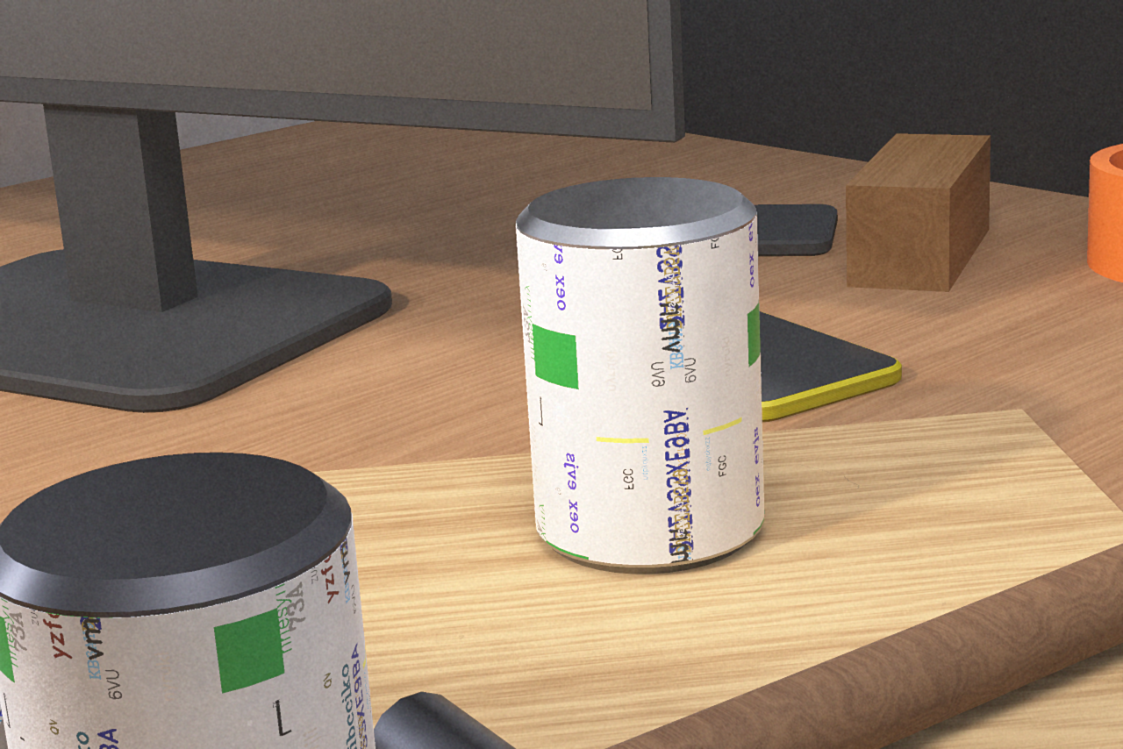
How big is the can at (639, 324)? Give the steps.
Physical span ≈ 12.5 cm
Edges: (635, 178), (646, 573)
Span in pixels = √((646 − 635)² + (573 − 178)²) = 395 px
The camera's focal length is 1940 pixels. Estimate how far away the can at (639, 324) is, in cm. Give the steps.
Distance from the camera = focal length × physical span / span in pixels = 1940 × 12.5 / 395 = 61.4 cm
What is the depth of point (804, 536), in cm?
62.1
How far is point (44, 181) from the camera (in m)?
1.20
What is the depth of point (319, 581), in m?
0.33
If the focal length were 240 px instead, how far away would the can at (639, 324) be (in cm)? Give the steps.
Distance from the camera = focal length × physical span / span in pixels = 240 × 12.5 / 395 = 7.6 cm
